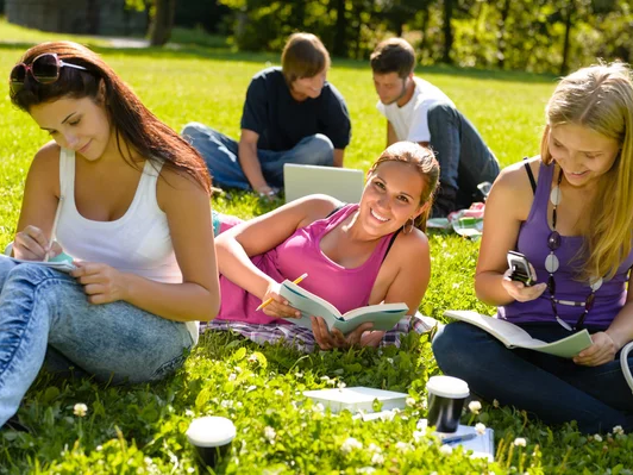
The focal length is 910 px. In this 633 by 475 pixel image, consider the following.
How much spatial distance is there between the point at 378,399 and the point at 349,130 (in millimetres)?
4164

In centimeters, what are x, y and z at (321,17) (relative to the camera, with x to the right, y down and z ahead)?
(19, -781, 3244)

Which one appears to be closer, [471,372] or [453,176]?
[471,372]

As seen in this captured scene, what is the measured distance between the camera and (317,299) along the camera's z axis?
3418 millimetres

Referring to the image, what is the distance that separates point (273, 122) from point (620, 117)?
13.2 feet

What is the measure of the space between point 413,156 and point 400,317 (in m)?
0.67

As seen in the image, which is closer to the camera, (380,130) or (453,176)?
(453,176)

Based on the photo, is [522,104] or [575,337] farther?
[522,104]

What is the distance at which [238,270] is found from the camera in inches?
152

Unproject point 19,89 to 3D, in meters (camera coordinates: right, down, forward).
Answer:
(-0.93, -0.46, 2.86)

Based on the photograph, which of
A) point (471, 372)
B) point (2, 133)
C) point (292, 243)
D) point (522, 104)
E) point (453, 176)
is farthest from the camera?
point (522, 104)

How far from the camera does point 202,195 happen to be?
3089 millimetres

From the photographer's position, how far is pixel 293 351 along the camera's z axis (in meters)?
3.72

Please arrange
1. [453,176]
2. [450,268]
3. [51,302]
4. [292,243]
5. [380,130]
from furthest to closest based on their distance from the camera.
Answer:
1. [380,130]
2. [453,176]
3. [450,268]
4. [292,243]
5. [51,302]

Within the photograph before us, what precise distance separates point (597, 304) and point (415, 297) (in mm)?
762

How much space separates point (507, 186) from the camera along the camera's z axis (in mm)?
3465

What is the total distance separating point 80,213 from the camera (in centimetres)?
316

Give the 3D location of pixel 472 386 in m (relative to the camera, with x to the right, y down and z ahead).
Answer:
(0.58, 0.55, 3.37)

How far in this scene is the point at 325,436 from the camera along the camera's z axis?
2.72m

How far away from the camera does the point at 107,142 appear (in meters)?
3.11

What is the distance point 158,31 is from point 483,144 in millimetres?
23855

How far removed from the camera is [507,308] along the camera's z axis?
360cm

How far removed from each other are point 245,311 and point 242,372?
81 cm
